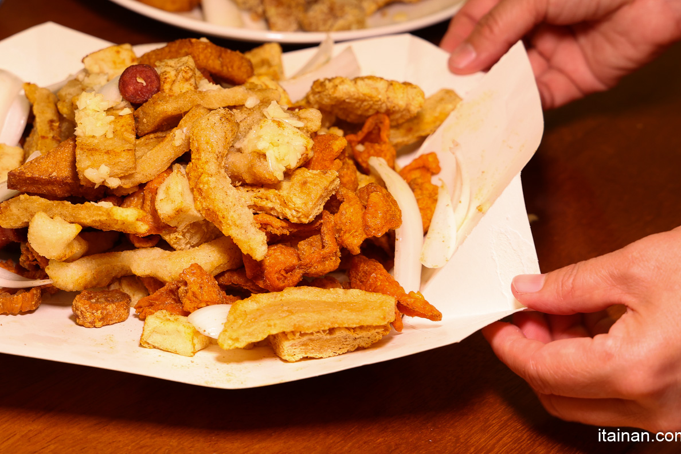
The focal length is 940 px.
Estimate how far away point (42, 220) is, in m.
0.446
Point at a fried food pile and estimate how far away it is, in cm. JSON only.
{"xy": [214, 198], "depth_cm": 43.9}
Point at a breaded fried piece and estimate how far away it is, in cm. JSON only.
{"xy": [219, 183], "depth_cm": 44.6}
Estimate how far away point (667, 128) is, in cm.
70.6
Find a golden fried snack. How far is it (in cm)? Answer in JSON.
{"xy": [142, 265], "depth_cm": 47.0}
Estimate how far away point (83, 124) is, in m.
0.467
